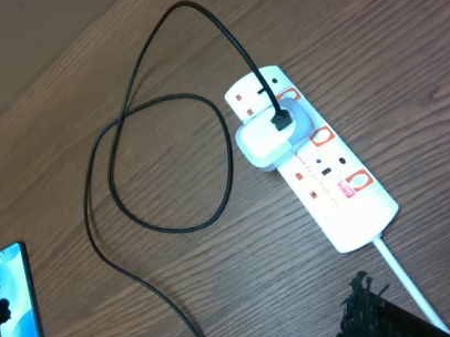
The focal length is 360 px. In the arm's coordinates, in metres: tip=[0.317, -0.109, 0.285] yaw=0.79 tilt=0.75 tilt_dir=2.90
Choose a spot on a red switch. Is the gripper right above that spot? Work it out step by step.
Red switch: at (358, 182)
Where the gripper would land: (303, 263)
Error right in the image ≈ 0.055 m
Error up in the image ≈ 0.073 m
Image right, in the arm's axes = (cos(yaw), sin(yaw)) = (cos(0.79), sin(0.79)) = (0.704, 0.710)
Image up, in the arm's axes = (-sin(yaw), cos(yaw)) = (-0.710, 0.704)
Move = error right × image right + error up × image up = 0.055 × (0.704, 0.710) + 0.073 × (-0.710, 0.704) = (-0.013, 0.090) m
Target = tip + move = (0.317, -0.109) + (-0.013, 0.090) = (0.304, -0.019) m
Length of the move = √((-0.013)² + 0.090²) = 0.091 m
Lined up (within 0.02 m)? 0.091 ≥ 0.02, so no
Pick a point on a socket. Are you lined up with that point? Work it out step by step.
Socket: at (316, 153)
Where the gripper would land: (303, 263)
Error right in the image ≈ 0.022 m
Error up in the image ≈ 0.104 m
Image right, in the arm's axes = (cos(yaw), sin(yaw)) = (cos(0.79), sin(0.79)) = (0.704, 0.710)
Image up, in the arm's axes = (-sin(yaw), cos(yaw)) = (-0.710, 0.704)
Move = error right × image right + error up × image up = 0.022 × (0.704, 0.710) + 0.104 × (-0.710, 0.704) = (-0.058, 0.089) m
Target = tip + move = (0.317, -0.109) + (-0.058, 0.089) = (0.259, -0.020) m
Length of the move = √((-0.058)² + 0.089²) = 0.106 m
Lined up (within 0.02 m)? 0.106 ≥ 0.02, so no
